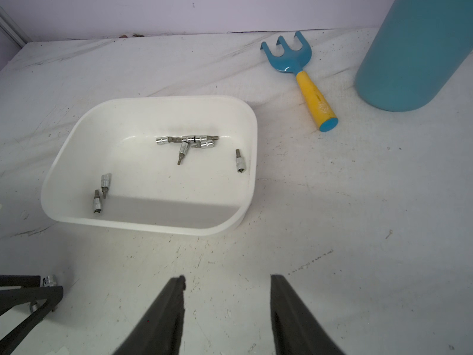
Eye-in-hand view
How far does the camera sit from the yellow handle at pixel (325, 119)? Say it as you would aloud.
Twenty-six centimetres

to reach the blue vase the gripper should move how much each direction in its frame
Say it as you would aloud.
Right: twenty centimetres / up: twelve centimetres / forward: eighteen centimetres

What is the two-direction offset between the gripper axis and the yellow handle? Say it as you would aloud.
Right: thirteen centimetres / up: three centimetres

